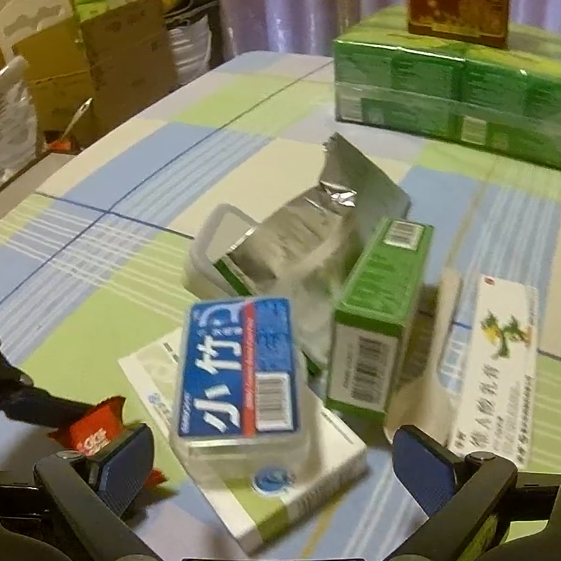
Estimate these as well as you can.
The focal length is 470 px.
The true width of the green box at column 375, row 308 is 3 centimeters.
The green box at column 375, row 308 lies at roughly 18 centimeters from the camera.
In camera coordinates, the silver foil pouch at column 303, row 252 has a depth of 25 centimeters.
